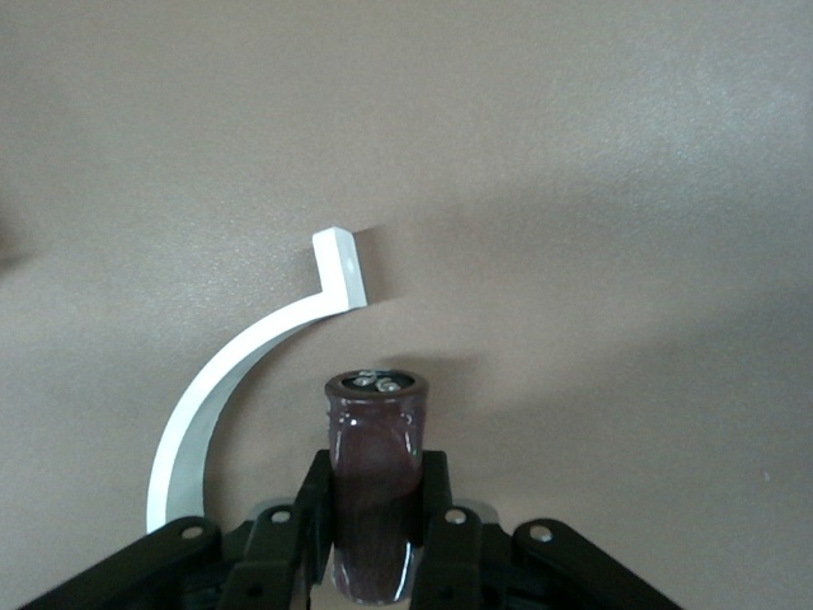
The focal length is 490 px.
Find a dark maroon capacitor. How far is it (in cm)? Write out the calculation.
Location: (375, 470)
Edges: (334, 487), (418, 487)
Apparent size = 418 − 334 = 84 px
Actual size ≈ 2.4 cm
Depth = focal length × actual size / apparent size = 490 × 2.4 / 84 = 14.0 cm
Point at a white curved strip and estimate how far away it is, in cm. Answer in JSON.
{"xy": [241, 370], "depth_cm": 16.4}
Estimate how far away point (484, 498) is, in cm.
17.6
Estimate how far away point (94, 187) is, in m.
0.17
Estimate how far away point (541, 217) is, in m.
0.16
